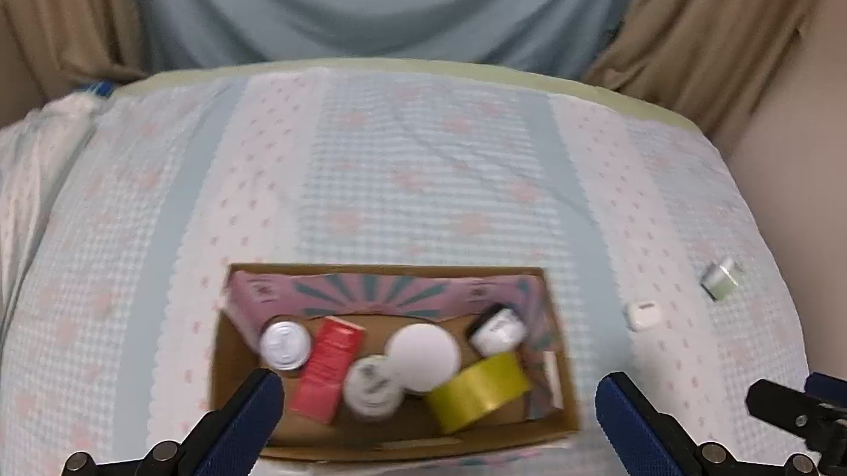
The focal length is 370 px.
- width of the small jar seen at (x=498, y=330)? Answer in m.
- I'd put it at 0.056 m.
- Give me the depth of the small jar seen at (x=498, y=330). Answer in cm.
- The camera is 35.7 cm from the small jar seen at (x=498, y=330).
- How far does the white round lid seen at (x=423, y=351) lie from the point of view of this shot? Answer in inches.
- Close to 13.0 in.
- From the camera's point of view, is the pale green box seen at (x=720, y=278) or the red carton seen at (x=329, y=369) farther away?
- The farther one is the pale green box.
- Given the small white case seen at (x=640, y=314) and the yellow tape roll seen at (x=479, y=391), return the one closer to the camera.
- Pretty sure it's the yellow tape roll.
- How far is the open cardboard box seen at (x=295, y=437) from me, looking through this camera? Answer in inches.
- I'd estimate 12.4 in.
